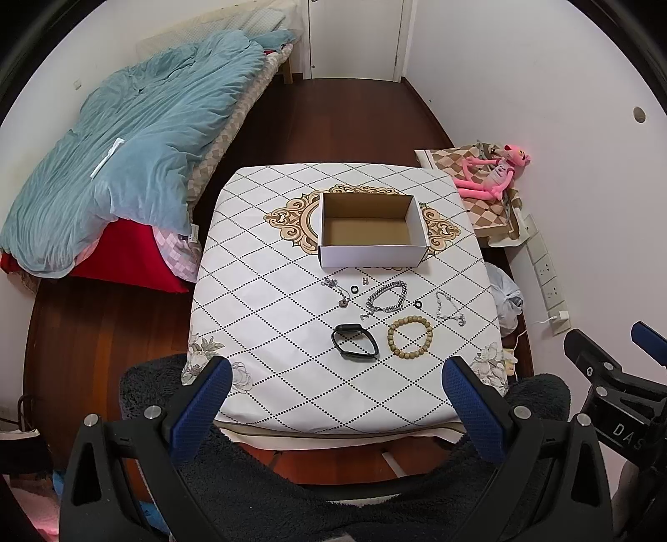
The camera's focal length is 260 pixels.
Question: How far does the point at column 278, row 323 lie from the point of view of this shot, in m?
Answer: 0.410 m.

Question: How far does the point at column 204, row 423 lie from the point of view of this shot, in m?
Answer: 0.077 m.

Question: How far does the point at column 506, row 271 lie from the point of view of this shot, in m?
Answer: 0.891 m.

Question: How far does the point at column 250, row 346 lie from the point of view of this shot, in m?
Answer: 0.391 m.

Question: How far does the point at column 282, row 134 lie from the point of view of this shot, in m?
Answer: 1.377 m.

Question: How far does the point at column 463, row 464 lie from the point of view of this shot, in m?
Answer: 0.261 m.

